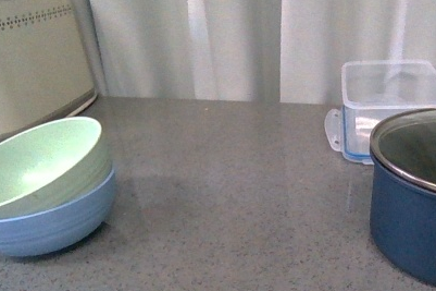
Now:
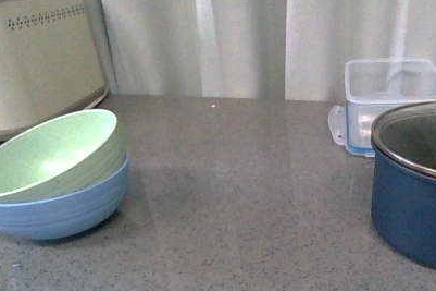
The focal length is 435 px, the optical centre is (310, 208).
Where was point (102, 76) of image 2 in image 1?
[91, 78]
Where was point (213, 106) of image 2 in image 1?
[206, 109]
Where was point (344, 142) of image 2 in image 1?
[341, 148]
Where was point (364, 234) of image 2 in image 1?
[363, 249]
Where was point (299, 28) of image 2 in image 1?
[294, 29]
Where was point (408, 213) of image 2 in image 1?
[409, 228]
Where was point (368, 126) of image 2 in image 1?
[366, 133]
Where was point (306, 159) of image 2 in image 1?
[301, 166]
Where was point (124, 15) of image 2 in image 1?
[113, 16]
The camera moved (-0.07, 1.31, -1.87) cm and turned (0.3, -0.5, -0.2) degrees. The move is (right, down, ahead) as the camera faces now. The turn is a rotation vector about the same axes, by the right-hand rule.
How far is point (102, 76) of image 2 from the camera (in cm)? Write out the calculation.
Match in image 1: (91, 78)
Lens distortion: small
Without the rotation = (91, 78) rotated by (-0.3, 0.5, 0.2) degrees = (97, 80)
Parallax in x = 97 - 102 = -5 px, too small to triangulate
Depth by eye ≈ 73.1 cm
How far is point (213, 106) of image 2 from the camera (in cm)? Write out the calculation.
Match in image 1: (206, 109)
Lens distortion: small
Without the rotation = (206, 109) rotated by (-0.3, 0.5, 0.2) degrees = (210, 111)
Parallax in y = 111 - 106 = 5 px, too small to triangulate
Depth by eye ≈ 71.0 cm
